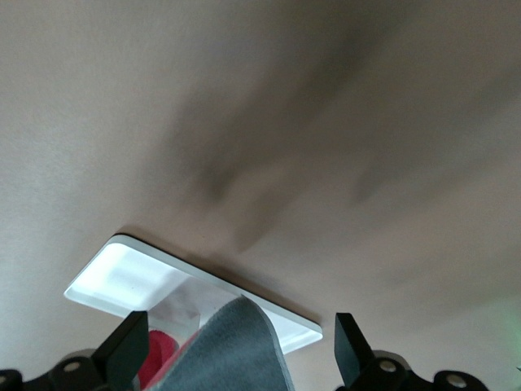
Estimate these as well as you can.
1. how far r the fingers from the cloth at pixel <237, 353>
(in cm)
about 8.4 cm
2. Determine the axial distance between the fingertips and the small white tray at pixel <130, 277>. (in cm)
about 10.6 cm
3. Which direction and how far sideways to align the fingertips with the small white tray at pixel <130, 277> in cm?
left by 10.4 cm
